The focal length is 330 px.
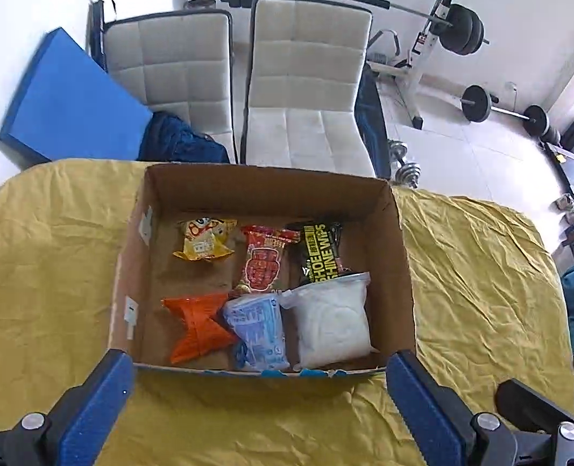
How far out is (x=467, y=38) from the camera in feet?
4.419

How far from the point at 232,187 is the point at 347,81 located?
81.0 centimetres

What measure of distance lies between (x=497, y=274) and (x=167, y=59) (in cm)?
97.8

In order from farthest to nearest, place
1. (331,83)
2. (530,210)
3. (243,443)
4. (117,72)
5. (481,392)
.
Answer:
(530,210)
(331,83)
(117,72)
(481,392)
(243,443)

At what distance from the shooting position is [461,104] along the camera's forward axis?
2035 mm

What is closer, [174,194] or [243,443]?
[243,443]

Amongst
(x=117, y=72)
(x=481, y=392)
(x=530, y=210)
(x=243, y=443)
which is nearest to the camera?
(x=243, y=443)

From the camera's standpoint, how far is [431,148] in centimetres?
176.1

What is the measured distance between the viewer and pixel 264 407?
355 millimetres

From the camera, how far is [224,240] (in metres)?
0.487

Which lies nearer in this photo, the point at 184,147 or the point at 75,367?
the point at 75,367

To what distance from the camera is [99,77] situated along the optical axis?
25.56 inches

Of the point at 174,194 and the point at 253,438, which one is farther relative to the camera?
the point at 174,194

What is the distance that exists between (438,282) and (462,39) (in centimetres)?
158.4

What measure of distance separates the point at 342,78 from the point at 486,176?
1258 millimetres

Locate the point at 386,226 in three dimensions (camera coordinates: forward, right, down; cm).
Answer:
(45.1, 14.0, -1.1)

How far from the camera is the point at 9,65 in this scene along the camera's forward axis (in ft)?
1.346

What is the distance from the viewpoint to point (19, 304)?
15.19 inches

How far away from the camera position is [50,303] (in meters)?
0.401

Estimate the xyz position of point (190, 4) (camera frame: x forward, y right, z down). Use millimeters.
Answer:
(1448, -492, -1276)

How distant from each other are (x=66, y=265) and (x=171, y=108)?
675 mm

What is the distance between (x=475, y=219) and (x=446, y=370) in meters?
0.332

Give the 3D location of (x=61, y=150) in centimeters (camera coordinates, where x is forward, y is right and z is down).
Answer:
(57.4, -47.7, -18.8)
